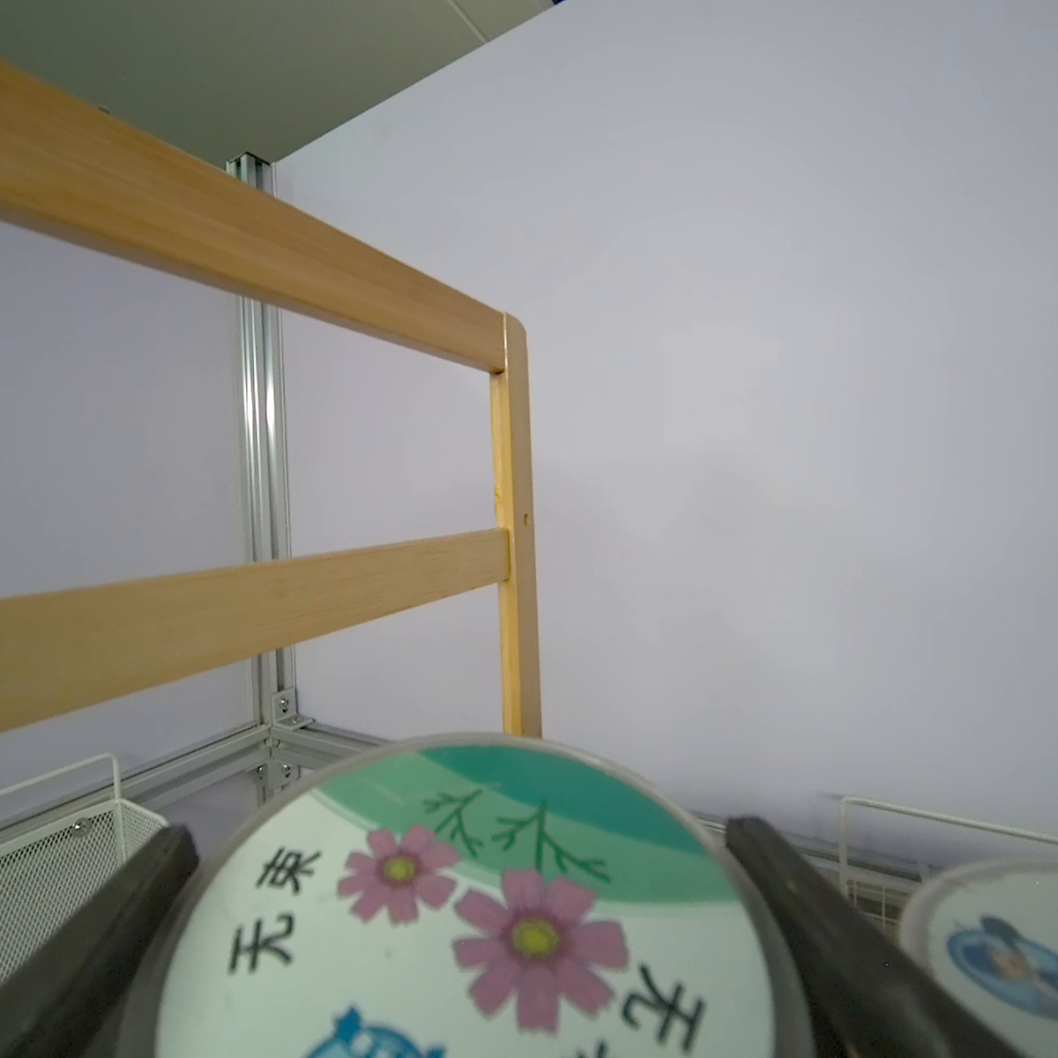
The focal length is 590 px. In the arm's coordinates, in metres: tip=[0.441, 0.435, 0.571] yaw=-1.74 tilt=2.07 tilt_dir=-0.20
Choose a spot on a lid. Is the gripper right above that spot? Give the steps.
Lid: at (476, 897)
Spot straight below the gripper: (460, 855)
Gap right in the image ≈ 0.003 m
Gap up in the image ≈ -0.016 m
Image right, in the arm's axes = (cos(yaw), sin(yaw)) = (cos(-1.74), sin(-1.74)) = (-0.168, -0.986)
Image up, in the arm's axes = (-sin(yaw), cos(yaw)) = (0.986, -0.168)
Move = gap right · image right + gap up · image up = 0.003 · (-0.168, -0.986) + (-0.016) · (0.986, -0.168) = (-0.016, 0.000) m
New position = tip + move = (0.441, 0.435) + (-0.016, 0.000) = (0.425, 0.435) m
Length of the move = √((-0.016)² + 0.000²) = 0.016 m
Lined up (within 0.02 m)? 0.016 < 0.02, so yes
